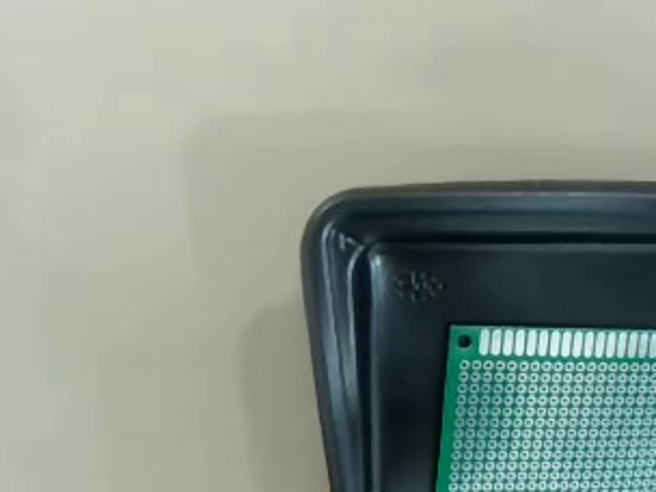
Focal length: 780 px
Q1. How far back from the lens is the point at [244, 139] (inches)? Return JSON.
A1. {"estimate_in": 6}

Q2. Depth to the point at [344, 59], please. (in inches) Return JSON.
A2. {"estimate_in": 6}

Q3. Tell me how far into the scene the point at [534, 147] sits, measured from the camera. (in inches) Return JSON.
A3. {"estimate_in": 6}

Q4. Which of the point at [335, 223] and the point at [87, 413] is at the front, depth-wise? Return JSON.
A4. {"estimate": "point at [335, 223]"}

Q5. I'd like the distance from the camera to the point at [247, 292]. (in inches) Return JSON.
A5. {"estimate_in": 6}

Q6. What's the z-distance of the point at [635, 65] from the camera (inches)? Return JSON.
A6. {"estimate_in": 6}

